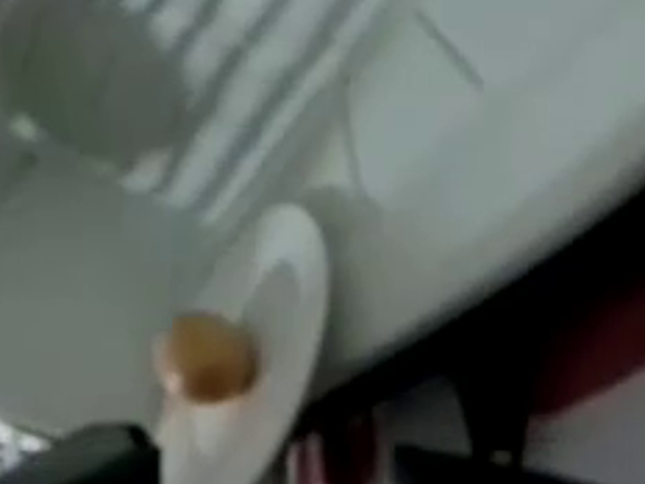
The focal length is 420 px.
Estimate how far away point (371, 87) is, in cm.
19.5
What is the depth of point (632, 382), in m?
0.09
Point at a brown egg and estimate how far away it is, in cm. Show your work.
Location: (201, 357)
Edge pixels: (154, 357), (254, 357)
Size in the image = 254 - 154 = 100 px
Actual size ≈ 4.0 cm
Depth = focal length * actual size / size in the image = 420 * 4.0 / 100 = 16.8 cm
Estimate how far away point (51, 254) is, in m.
0.26
